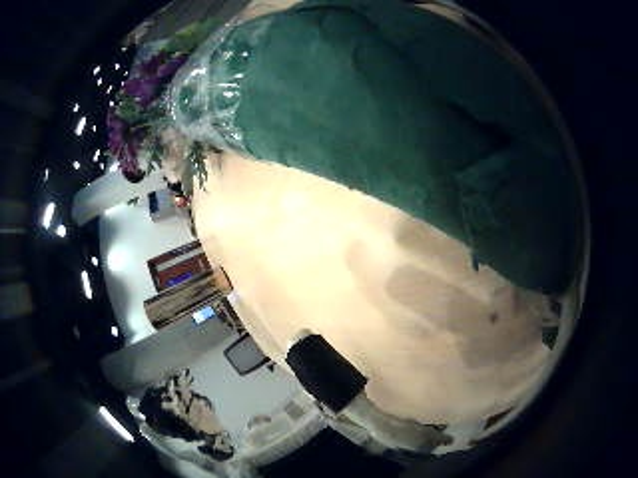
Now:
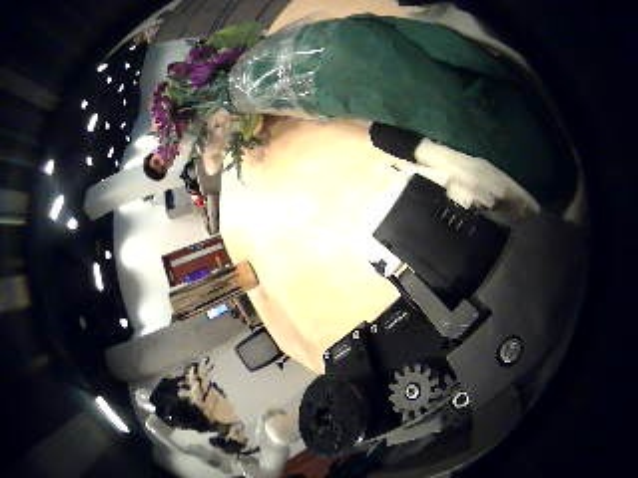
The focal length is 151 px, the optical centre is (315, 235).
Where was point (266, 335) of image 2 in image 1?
[252, 339]
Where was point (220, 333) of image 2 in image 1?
[209, 338]
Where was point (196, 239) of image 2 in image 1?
[180, 243]
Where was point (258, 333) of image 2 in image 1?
[245, 337]
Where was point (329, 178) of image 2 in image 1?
[274, 182]
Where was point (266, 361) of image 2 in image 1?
[255, 364]
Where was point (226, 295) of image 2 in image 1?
[205, 300]
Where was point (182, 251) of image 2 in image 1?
[166, 256]
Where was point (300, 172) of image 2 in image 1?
[249, 175]
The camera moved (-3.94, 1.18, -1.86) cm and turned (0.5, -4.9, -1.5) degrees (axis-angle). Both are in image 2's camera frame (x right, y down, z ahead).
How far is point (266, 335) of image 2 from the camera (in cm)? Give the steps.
Same point in image 1: (252, 339)
Lens distortion: too large to triangulate
Depth by eye ≈ 174.7 cm
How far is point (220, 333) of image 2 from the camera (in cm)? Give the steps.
Same point in image 1: (209, 338)
Lens distortion: too large to triangulate
Depth by eye ≈ 187.3 cm
